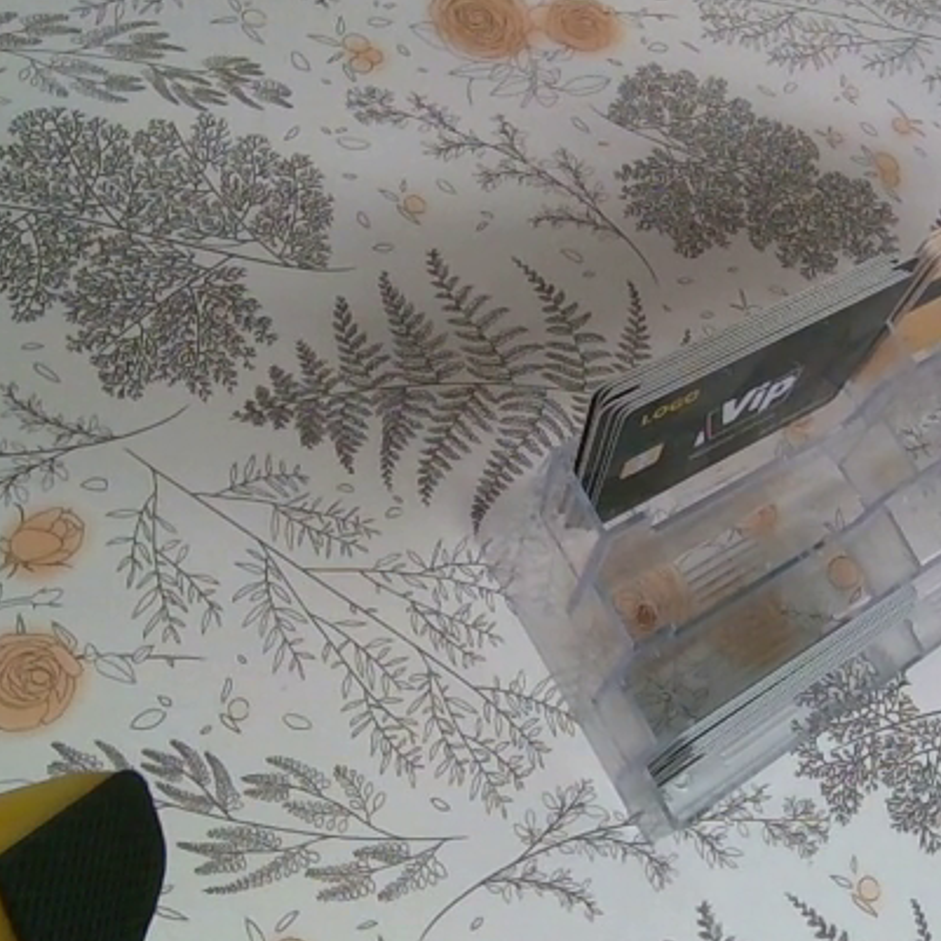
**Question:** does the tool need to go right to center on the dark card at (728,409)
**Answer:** yes

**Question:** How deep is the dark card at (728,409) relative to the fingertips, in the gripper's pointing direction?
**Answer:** approximately 131 mm

